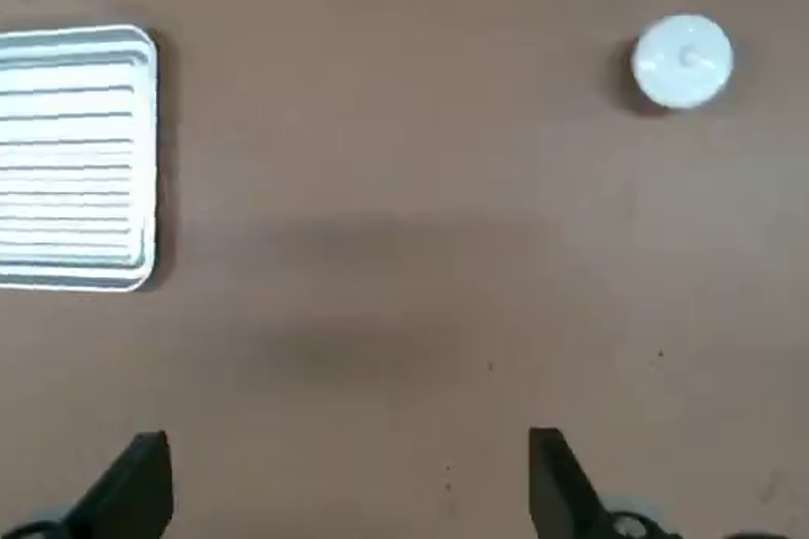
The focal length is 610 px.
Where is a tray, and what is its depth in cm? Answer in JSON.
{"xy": [19, 134], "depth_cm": 48.0}
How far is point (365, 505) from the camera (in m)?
0.421
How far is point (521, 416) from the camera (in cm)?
39.7
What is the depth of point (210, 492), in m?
0.448
